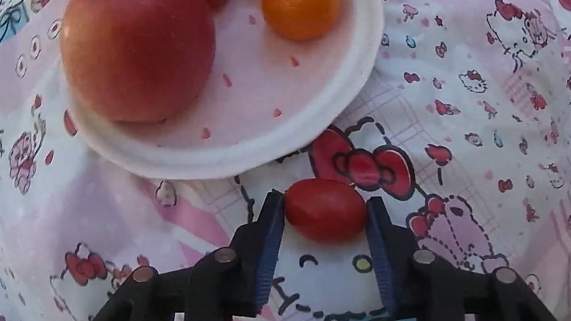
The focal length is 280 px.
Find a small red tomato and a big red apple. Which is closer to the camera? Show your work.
Small red tomato: pixel (327, 210), depth ~ 10.9 cm
Big red apple: pixel (138, 34), depth ~ 8.2 cm
Comparison: 8.2 < 10.9
Answer: big red apple
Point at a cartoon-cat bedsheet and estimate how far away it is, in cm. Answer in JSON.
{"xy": [494, 125], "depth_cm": 14.6}
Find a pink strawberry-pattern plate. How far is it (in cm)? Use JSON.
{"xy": [272, 94], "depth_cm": 14.7}
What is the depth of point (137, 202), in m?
0.12
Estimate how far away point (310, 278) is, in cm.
11.5
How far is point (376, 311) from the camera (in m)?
0.11
